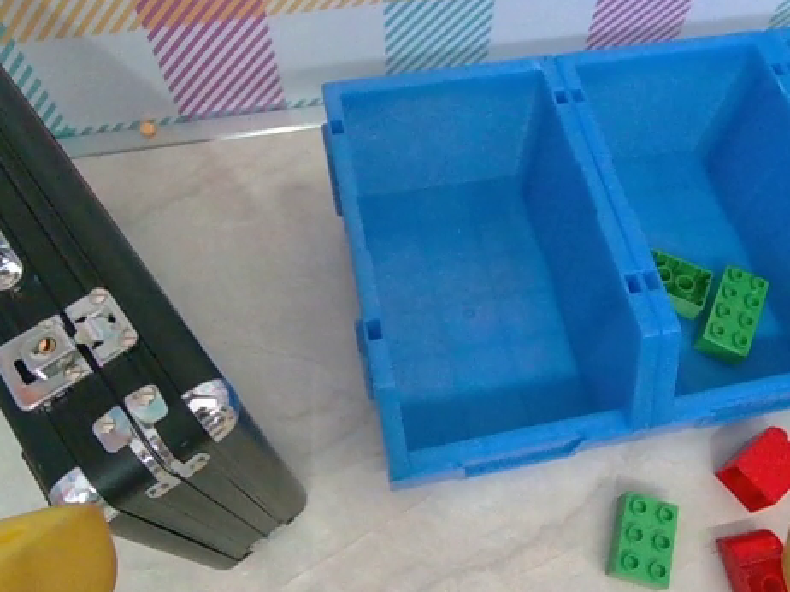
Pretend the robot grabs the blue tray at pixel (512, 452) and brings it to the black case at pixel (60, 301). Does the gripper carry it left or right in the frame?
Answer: left
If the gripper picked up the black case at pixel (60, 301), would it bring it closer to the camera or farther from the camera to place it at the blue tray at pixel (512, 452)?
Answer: farther
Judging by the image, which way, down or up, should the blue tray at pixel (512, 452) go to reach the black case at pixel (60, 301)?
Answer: up
